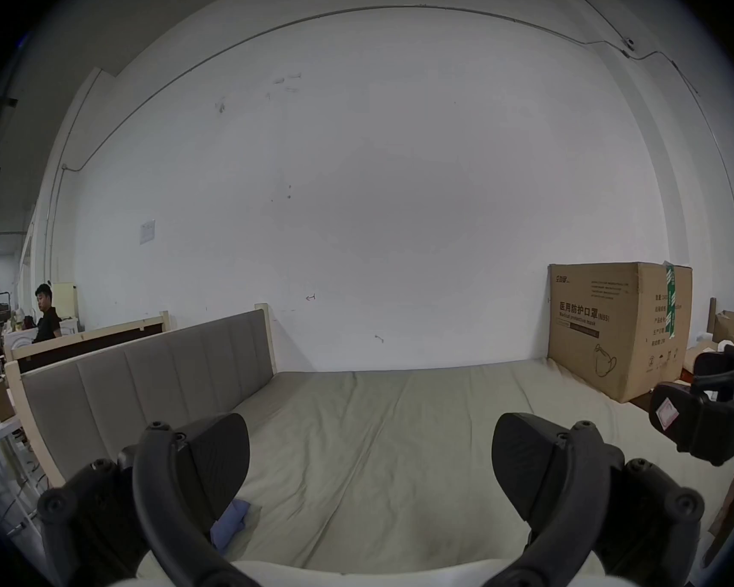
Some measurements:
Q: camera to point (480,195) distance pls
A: About 107.4 cm.
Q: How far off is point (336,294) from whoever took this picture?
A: 119.3 cm, roughly.
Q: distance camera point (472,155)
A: I'd say 106.2 cm.
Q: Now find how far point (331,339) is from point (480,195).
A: The distance is about 105.1 cm.
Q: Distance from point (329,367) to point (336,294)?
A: approx 38.0 cm
